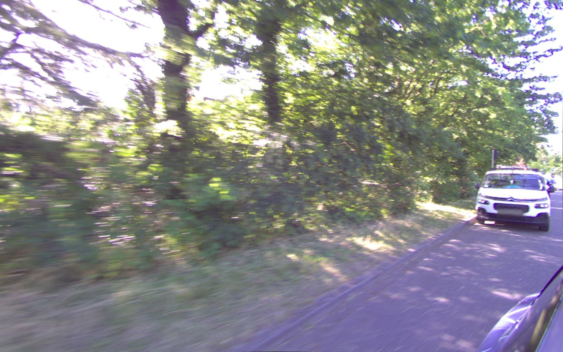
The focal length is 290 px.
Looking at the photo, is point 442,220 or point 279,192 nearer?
point 279,192

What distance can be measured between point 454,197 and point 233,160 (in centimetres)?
1329

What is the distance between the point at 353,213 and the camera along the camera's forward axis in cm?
698

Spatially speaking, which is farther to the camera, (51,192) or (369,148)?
(369,148)

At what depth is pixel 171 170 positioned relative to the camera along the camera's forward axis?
14.9 ft

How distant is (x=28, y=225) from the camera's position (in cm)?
291

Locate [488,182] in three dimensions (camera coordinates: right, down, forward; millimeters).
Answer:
(6997, 332, 9669)

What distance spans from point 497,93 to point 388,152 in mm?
7787

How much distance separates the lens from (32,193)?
2.58 m

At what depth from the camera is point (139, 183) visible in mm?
4106

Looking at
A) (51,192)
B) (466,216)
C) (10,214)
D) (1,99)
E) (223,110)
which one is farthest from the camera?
(1,99)

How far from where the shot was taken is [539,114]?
87.4 feet

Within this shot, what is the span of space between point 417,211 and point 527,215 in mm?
2809

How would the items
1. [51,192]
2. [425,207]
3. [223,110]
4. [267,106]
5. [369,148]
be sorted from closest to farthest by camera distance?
[51,192] < [267,106] < [369,148] < [223,110] < [425,207]

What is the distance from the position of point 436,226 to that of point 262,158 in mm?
5529

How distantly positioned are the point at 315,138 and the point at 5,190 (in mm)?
4933

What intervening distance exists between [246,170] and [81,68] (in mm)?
2993

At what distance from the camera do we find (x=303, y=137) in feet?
21.1

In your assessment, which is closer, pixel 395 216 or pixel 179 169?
pixel 179 169

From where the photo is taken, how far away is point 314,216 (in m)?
6.63

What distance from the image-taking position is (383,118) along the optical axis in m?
7.57

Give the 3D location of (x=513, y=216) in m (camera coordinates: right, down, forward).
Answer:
(6.86, 1.23, 8.49)

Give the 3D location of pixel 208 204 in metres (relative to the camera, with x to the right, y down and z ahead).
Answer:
(-1.08, 0.48, 4.52)
